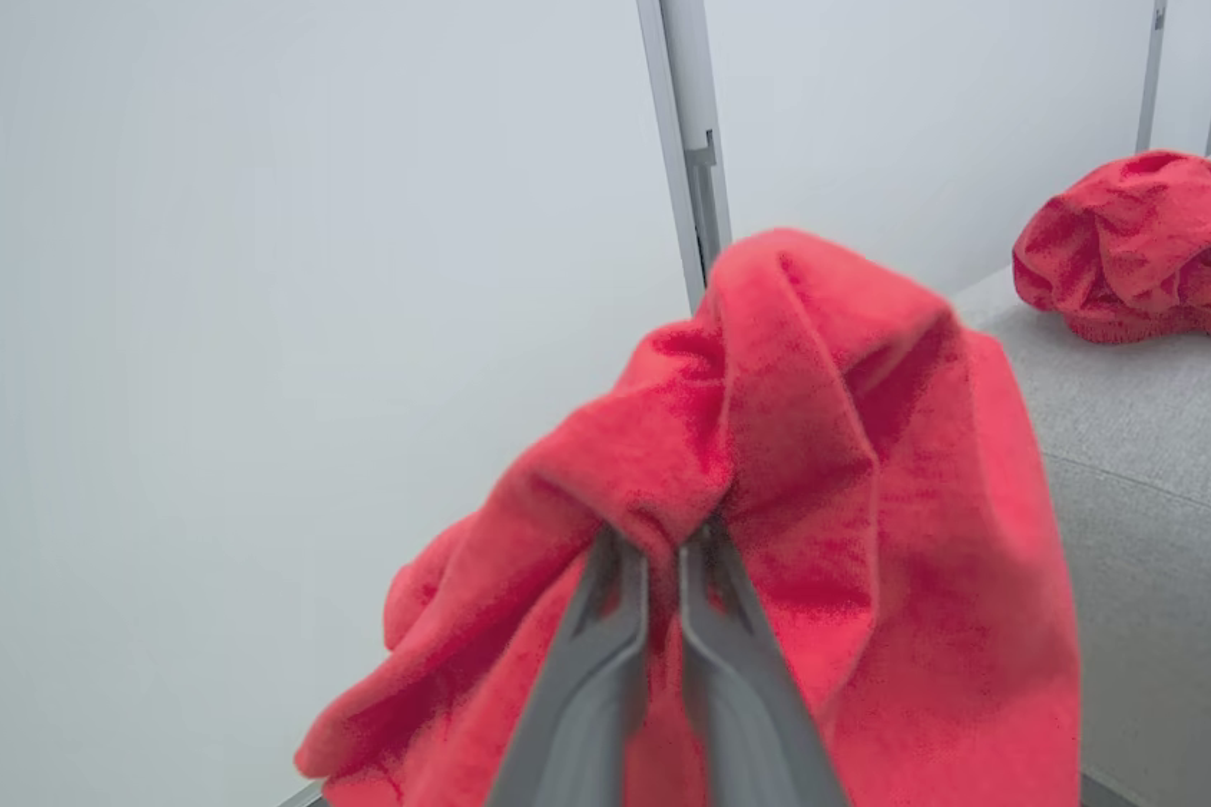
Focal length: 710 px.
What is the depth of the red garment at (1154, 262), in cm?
44.2
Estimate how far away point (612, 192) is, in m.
0.668
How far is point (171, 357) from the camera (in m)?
0.481
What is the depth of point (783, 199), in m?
0.813
